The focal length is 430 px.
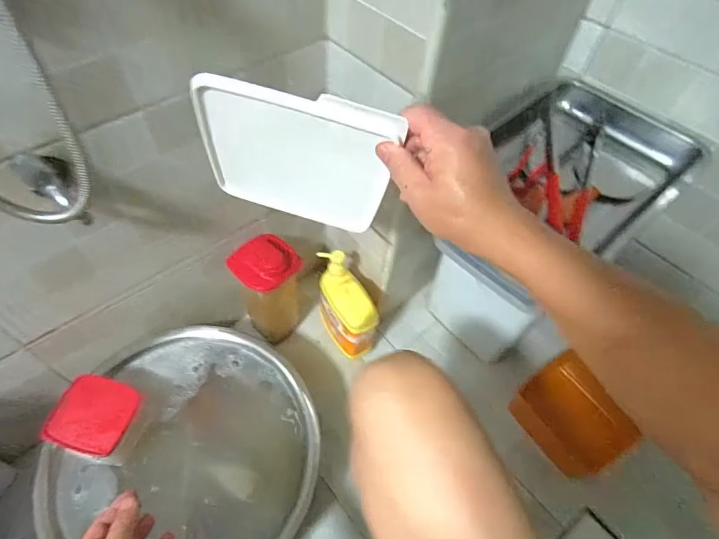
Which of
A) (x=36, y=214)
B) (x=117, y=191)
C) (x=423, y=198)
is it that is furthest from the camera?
(x=117, y=191)

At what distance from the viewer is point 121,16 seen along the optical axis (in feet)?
1.445

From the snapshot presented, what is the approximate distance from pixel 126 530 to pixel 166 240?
1.507ft

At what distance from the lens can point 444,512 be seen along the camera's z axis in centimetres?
40.2

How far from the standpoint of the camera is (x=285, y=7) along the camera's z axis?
22.71 inches

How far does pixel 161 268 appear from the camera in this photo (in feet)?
2.547

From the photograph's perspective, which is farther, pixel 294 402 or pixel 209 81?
pixel 294 402

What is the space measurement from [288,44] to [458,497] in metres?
0.597

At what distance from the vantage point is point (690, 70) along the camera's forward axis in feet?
2.217

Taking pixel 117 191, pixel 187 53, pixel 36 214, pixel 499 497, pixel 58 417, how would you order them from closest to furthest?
pixel 499 497 → pixel 36 214 → pixel 187 53 → pixel 117 191 → pixel 58 417

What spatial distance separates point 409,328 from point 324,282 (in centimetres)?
26.9

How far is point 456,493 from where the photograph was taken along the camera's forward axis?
1.321 feet

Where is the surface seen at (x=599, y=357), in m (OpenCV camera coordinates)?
(0.172, 0.063, 0.329)

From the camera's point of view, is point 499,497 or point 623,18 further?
point 623,18

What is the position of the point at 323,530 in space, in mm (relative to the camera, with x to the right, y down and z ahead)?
(-69, 482, 802)

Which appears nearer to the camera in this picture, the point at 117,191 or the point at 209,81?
the point at 209,81

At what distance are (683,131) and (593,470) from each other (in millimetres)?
605

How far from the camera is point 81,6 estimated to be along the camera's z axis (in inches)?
15.73

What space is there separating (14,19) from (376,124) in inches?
12.37

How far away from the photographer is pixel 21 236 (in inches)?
23.11

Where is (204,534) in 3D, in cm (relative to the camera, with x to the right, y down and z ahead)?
(-24.8, 42.3, 67.7)

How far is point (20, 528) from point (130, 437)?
0.265 metres

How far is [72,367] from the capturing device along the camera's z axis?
78.1 cm
